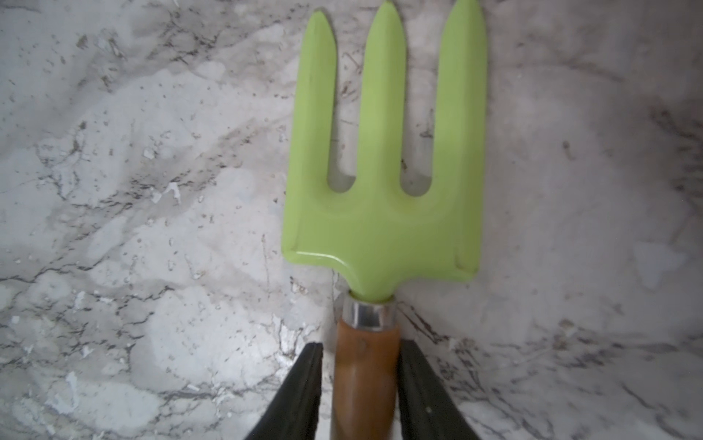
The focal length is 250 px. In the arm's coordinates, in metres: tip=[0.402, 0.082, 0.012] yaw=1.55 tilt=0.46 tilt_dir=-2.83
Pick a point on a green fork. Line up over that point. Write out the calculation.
Green fork: at (384, 235)
Going straight down, the gripper lands at: (353, 359)
Gap right in the image ≈ 0.011 m
Gap up in the image ≈ 0.045 m
Image right, in the arm's axes = (cos(yaw), sin(yaw)) = (cos(1.55), sin(1.55)) = (0.021, 1.000)
Image up, in the arm's axes = (-sin(yaw), cos(yaw)) = (-1.000, 0.021)
Move = gap right × image right + gap up × image up = 0.011 × (0.021, 1.000) + 0.045 × (-1.000, 0.021) = (-0.045, 0.012) m
Goal = tip + move = (0.402, 0.082) + (-0.045, 0.012) = (0.357, 0.094) m
Distance to move = √((-0.045)² + 0.012²) = 0.047 m
Lined up to begin with (within 0.02 m)? 0.047 ≥ 0.02, so no
